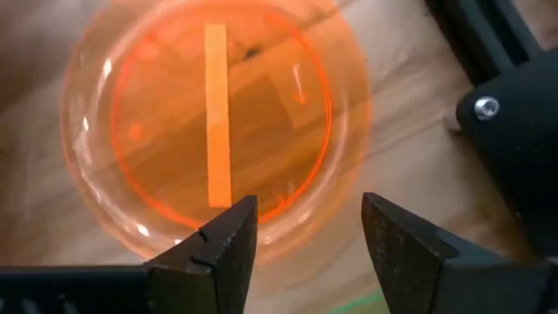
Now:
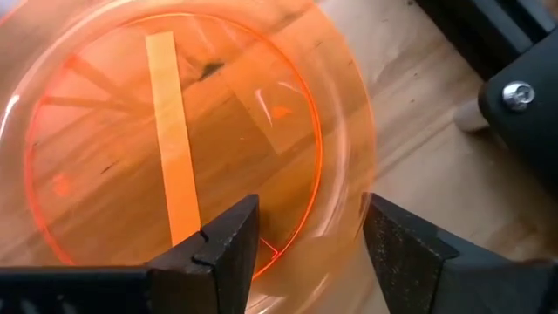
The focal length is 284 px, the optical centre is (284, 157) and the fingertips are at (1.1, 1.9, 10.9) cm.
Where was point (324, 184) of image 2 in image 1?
[327, 156]
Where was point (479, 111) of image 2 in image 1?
[455, 117]
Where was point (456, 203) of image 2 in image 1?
[430, 187]
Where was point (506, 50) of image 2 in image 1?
[491, 67]
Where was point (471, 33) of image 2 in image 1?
[469, 48]
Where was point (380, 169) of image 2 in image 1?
[372, 152]
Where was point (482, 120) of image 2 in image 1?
[458, 125]
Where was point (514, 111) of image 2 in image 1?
[480, 121]
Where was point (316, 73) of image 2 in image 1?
[332, 68]
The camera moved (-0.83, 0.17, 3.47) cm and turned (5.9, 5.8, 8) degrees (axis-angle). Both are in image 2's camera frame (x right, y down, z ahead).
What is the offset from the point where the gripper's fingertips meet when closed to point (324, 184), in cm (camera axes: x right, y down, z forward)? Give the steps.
In image 1: (327, 156)
Lens distortion: small
Without the rotation = (327, 156) rotated by (-5.9, -5.8, -8) degrees = (300, 181)
Shift in x = 300 − 324 = -24 px
Pixels from centre = 300 − 284 = 16 px
Depth = (focal length × move right − pixels from centre × move ahead) ÷ shift = (284 × (-0.83) − 16 × 3.47) ÷ (-24) = (-235.72 − 55.52) ÷ (-24) = -291.24 ÷ (-24) = 12.1 cm
Right of the camera = (x − centre x) × depth ÷ focal length = (324 − 284) × 12.1 ÷ 284 = 1.7 cm
Down from the camera = (y − centre y) × depth ÷ focal length = (184 − 157) × 12.1 ÷ 284 = 1.2 cm
Offset = (right, down, depth) − fingertips = (1.7, 1.2, 12.1) − (1.1, 1.9, 10.9) = (0.6, -0.7, 1.2) cm
If I closed now, would that point be between the fingertips? maybe
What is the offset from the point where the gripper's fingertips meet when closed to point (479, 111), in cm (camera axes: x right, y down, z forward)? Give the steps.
In image 1: (455, 117)
Lens distortion: small
Without the rotation = (455, 117) rotated by (-5.9, -5.8, -8) degrees = (412, 128)
Shift in x = 412 − 479 = -67 px
Pixels from centre = 412 − 284 = 128 px
Depth = (focal length × move right − pixels from centre × move ahead) ÷ shift = (284 × (-0.83) − 128 × 3.47) ÷ (-67) = (-235.72 − 444.16) ÷ (-67) = -679.88 ÷ (-67) = 10.1 cm
Right of the camera = (x − centre x) × depth ÷ focal length = (479 − 284) × 10.1 ÷ 284 = 6.9 cm
Down from the camera = (y − centre y) × depth ÷ focal length = (111 − 157) × 10.1 ÷ 284 = -1.6 cm
Offset = (right, down, depth) − fingertips = (6.9, -1.6, 10.1) − (1.1, 1.9, 10.9) = (5.8, -3.5, -0.8) cm
If I closed now, would that point be between the fingertips? no
